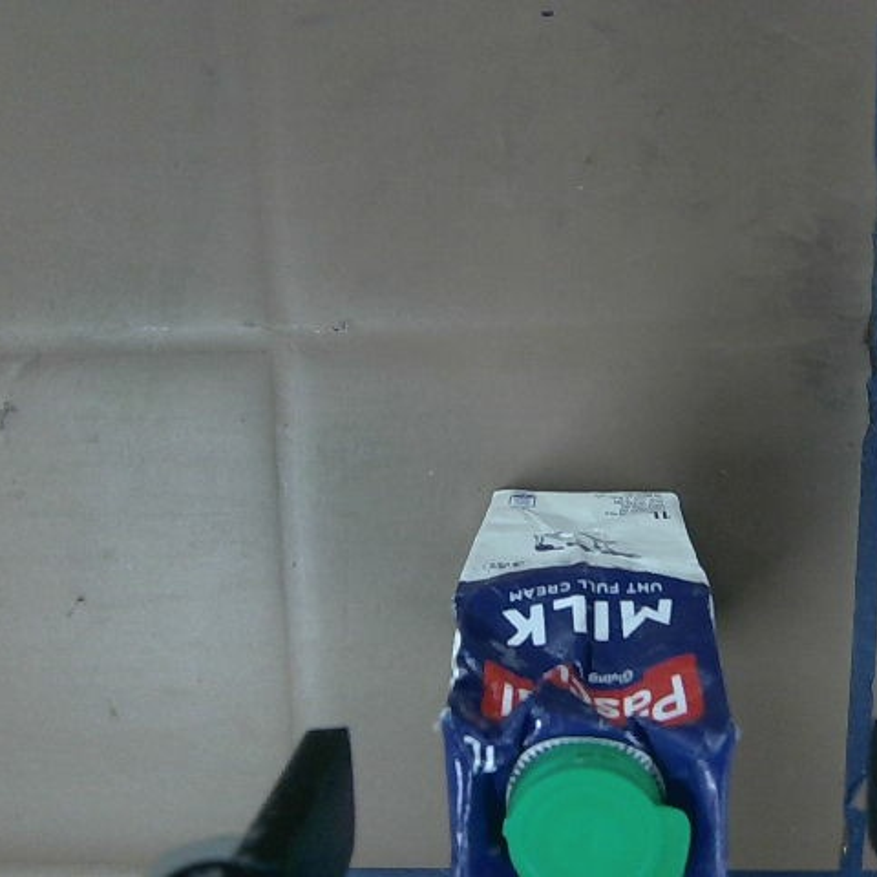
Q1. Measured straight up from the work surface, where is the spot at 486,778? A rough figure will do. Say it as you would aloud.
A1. eighteen centimetres

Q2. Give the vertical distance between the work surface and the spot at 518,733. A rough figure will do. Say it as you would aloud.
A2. eighteen centimetres

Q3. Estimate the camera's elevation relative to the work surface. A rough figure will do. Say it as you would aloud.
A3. thirty-three centimetres

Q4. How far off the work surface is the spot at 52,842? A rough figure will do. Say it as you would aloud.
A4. zero centimetres

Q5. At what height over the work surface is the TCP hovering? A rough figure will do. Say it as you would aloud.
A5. eighteen centimetres

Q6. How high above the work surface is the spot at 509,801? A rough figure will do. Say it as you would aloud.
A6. eighteen centimetres

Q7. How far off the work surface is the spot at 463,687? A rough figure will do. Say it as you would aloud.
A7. sixteen centimetres

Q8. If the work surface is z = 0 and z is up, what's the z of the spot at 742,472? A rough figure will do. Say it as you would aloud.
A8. zero centimetres

